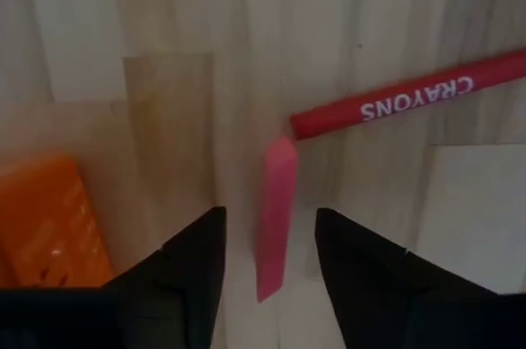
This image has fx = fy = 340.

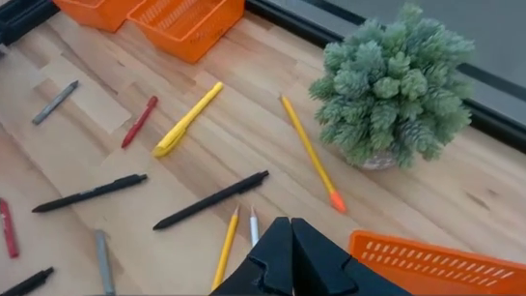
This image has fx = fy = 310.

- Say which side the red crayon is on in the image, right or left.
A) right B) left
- B
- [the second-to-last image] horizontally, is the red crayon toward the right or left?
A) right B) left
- A
